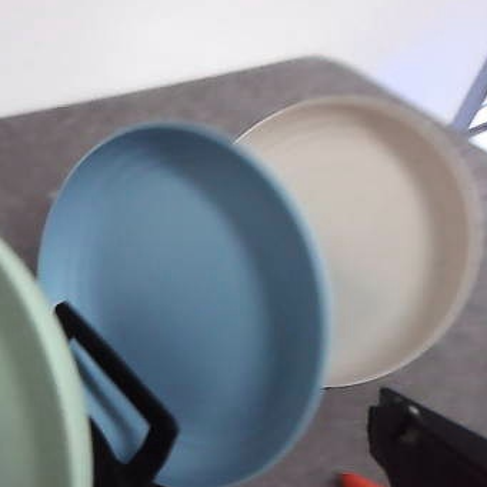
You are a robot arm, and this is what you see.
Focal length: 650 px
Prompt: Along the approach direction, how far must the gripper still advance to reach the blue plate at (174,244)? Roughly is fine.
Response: Estimated 10 in.

